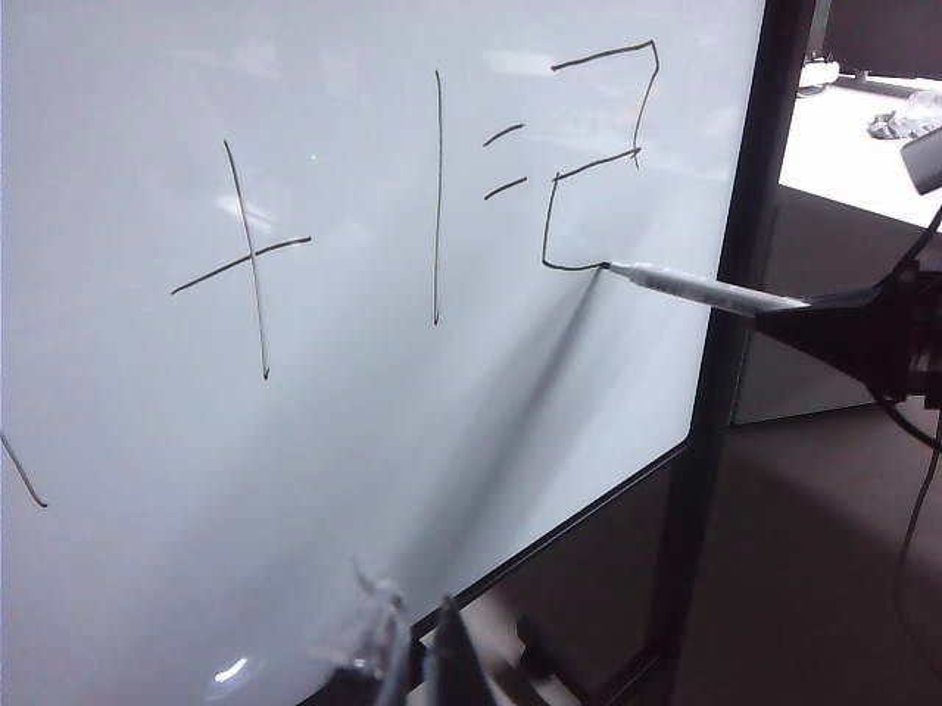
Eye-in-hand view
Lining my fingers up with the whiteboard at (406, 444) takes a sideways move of 3.8 cm to the left.
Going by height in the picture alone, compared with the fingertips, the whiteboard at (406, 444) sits higher.
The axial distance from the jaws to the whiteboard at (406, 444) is 24.8 cm.
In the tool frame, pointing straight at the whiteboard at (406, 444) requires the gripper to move down.
